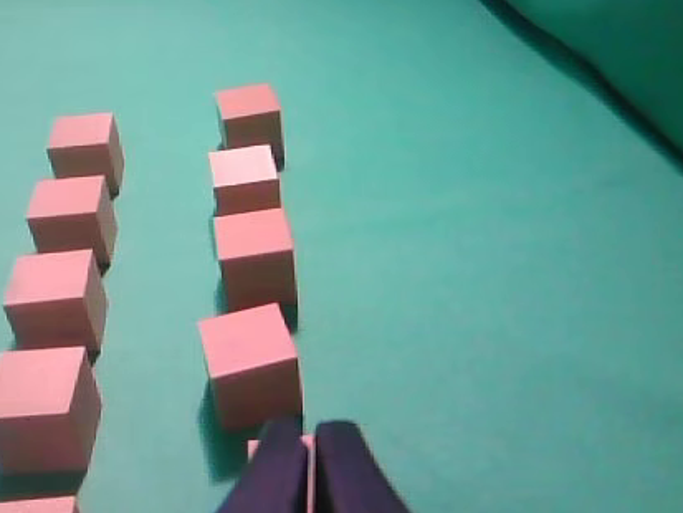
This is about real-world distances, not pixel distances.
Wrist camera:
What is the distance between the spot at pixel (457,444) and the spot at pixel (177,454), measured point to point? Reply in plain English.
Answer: It comes to 95 mm.
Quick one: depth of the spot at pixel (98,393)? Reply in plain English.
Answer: It's roughly 291 mm from the lens.
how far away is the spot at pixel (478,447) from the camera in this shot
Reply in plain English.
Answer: It's roughly 280 mm from the lens.
